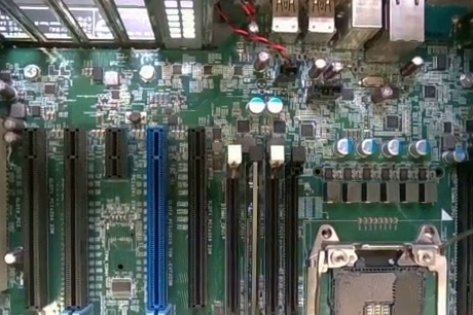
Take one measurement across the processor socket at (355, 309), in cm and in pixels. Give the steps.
Real size ~ 7.8 cm
Edge pixels: (305, 309), (447, 309)
Apparent size = 447 - 305 = 142 px
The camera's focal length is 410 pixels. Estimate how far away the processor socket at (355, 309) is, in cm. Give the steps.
Depth = focal length * real size / apparent size = 410 * 7.8 / 142 = 22.5 cm
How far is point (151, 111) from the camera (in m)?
0.209
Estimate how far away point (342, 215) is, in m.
0.213
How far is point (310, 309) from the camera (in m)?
0.212
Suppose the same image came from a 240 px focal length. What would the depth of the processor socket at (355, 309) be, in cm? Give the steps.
Depth = focal length * real size / apparent size = 240 * 7.8 / 142 = 13.2 cm
